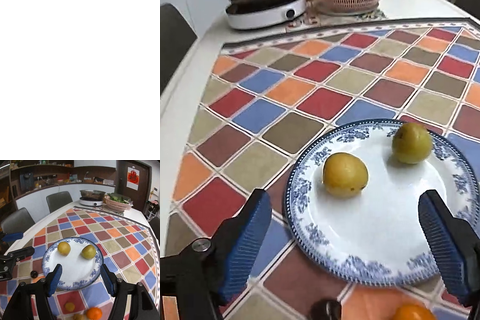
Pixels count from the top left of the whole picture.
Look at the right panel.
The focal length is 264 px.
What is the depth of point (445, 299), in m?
0.194
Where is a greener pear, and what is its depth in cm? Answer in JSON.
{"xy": [412, 142], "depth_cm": 28.9}
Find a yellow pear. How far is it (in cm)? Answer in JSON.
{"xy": [345, 176], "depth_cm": 26.0}
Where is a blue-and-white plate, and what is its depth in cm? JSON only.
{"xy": [382, 263], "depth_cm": 22.1}
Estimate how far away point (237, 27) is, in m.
0.663
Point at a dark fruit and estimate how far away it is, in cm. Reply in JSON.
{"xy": [325, 312], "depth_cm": 17.6}
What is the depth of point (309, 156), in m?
0.320
